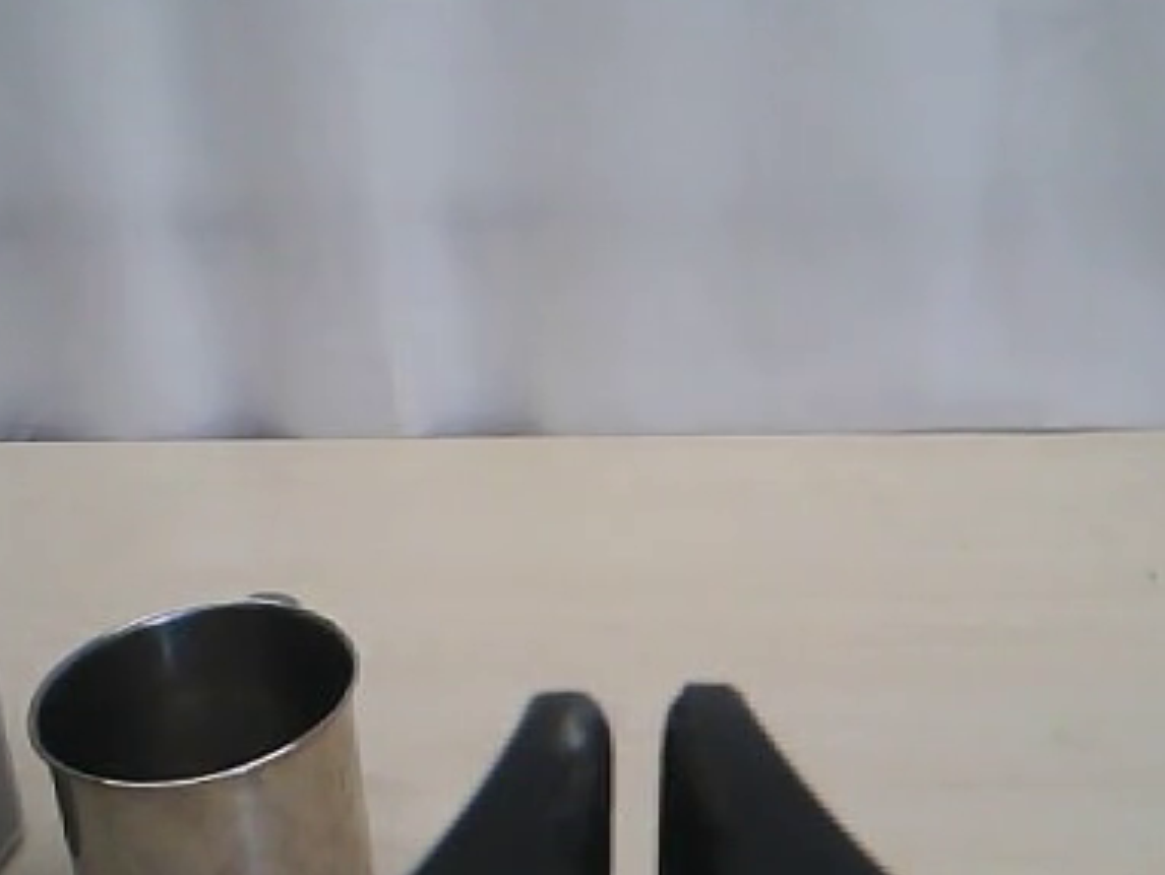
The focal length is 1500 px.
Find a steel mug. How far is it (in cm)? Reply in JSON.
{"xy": [196, 730], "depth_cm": 44.8}
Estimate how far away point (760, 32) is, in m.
0.653
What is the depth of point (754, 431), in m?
0.748
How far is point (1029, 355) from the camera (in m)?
0.722
